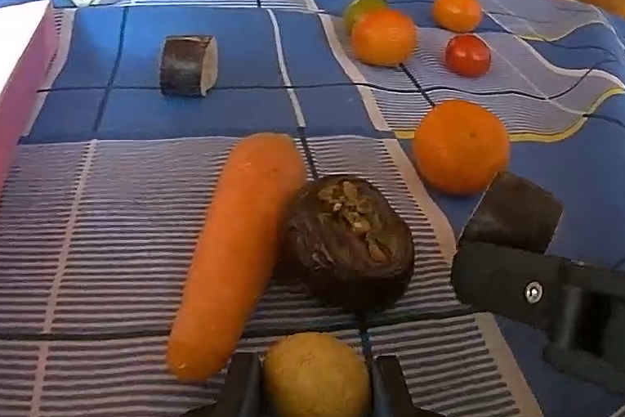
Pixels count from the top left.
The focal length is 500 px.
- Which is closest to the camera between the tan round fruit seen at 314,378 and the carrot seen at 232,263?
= tan round fruit
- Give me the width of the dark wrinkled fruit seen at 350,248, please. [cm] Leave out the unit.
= 3.9
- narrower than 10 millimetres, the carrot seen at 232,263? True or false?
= false
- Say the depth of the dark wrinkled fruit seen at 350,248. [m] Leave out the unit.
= 0.136
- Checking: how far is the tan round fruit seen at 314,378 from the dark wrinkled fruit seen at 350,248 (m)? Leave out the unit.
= 0.040
